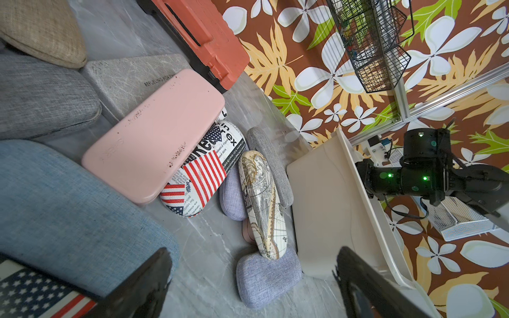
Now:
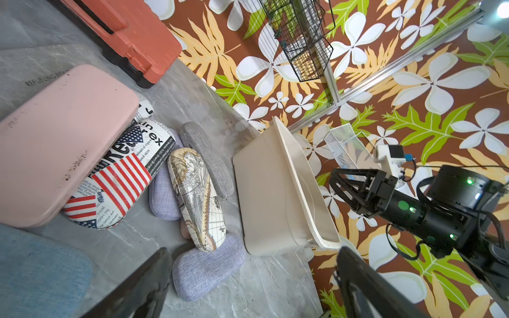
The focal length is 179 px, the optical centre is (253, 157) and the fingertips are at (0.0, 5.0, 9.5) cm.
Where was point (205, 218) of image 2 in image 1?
[270, 223]
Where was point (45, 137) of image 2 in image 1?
[158, 128]
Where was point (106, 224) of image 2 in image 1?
[190, 213]
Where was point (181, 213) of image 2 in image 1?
[247, 215]
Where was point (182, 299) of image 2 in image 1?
[244, 303]
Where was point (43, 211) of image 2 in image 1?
[152, 191]
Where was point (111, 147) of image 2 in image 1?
[198, 143]
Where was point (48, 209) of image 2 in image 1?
[156, 190]
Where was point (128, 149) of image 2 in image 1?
[210, 146]
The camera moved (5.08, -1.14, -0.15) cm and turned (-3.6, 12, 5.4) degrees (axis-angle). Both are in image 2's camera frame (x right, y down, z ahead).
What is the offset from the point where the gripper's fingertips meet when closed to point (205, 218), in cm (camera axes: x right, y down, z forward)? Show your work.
Same point in image 1: (270, 223)
Lens distortion: small
With the camera's turn undone = (270, 223) rotated by (3.6, -12, -5.4) degrees = (238, 210)
Disparity in x = 238 - 205 = 33 px
Pixels from centre = 238 - 253 = -15 px
Depth = (focal length × move right - pixels from centre × move ahead) / disparity = (179 × 5.08 - (-15) × (-0.15)) / 33 = (909.32 - 2.25) / 33 = 907.07 / 33 = 27.5 cm
Right of the camera ≈ -7.4 cm
Down from the camera ≈ 8.8 cm
From the fingertips = (right, down, depth) - fingertips = (-7.4, 8.8, 27.5) - (0.0, 5.0, 9.5) = (-7.4, 3.8, 18.0) cm
Is that point where the fingertips would close? no
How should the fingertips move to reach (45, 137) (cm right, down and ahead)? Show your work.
Same point in image 1: (158, 128)
Lens distortion: small
With the camera's turn undone = (158, 128) rotated by (3.6, -12, -5.4) degrees = (98, 123)
Disparity in x = 98 - 45 = 53 px
Pixels from centre = 98 - 253 = -155 px
Depth = (focal length × move right - pixels from centre × move ahead) / disparity = (179 × 5.08 - (-155) × (-0.15)) / 53 = (909.32 - 23.25) / 53 = 886.07 / 53 = 16.7 cm
Right of the camera ≈ -19.5 cm
Down from the camera ≈ -1.7 cm
From the fingertips = (right, down, depth) - fingertips = (-19.5, -1.7, 16.7) - (0.0, 5.0, 9.5) = (-19.5, -6.7, 7.2) cm
Is that point where the fingertips would close? no
